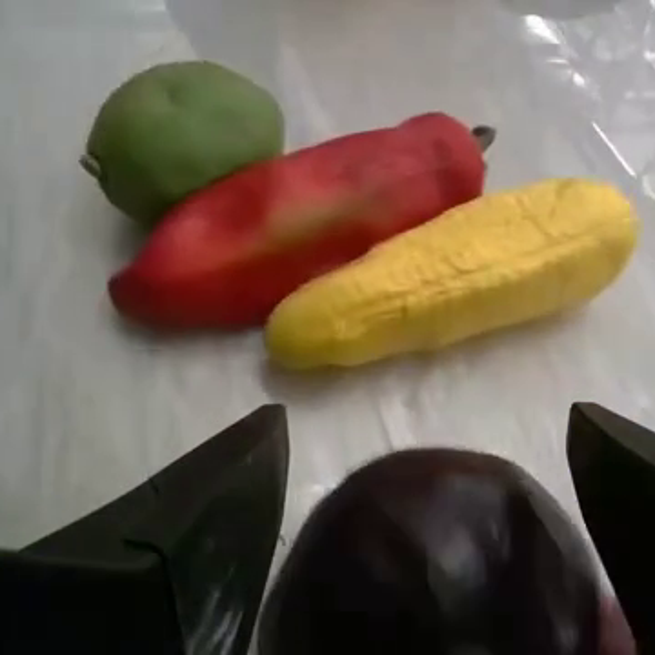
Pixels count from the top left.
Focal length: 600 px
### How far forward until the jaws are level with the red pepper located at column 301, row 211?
roughly 90 mm

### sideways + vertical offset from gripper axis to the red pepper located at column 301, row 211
32 mm left / 26 mm up

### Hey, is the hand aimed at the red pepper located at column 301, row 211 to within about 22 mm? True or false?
false

